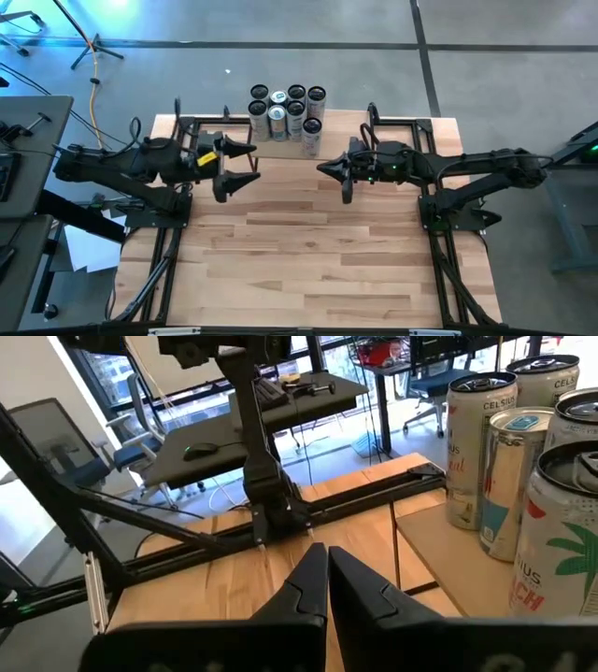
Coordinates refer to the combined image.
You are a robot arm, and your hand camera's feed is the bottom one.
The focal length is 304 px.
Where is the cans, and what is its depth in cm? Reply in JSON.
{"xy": [509, 448], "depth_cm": 23.5}
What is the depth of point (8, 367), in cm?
256.6
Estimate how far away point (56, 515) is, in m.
0.530
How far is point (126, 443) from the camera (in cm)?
263.4
